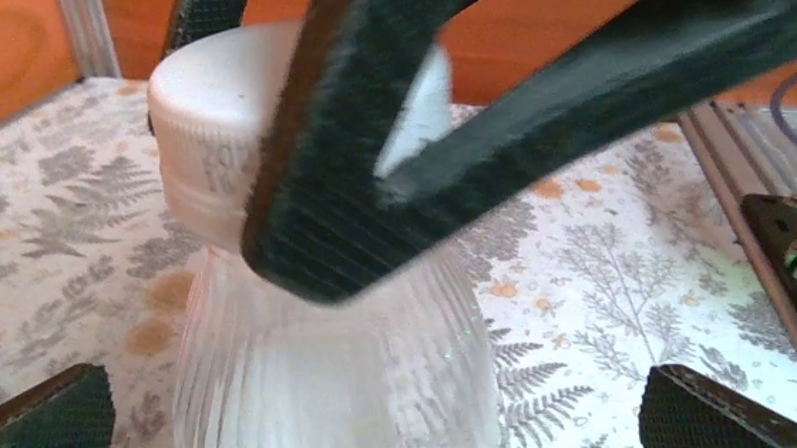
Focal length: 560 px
I'm teleoperating. How do I nudge the gripper in its own frame to get to the white cap near (208, 111)? Use cm.
left: 2.0 cm / up: 5.3 cm / back: 0.9 cm
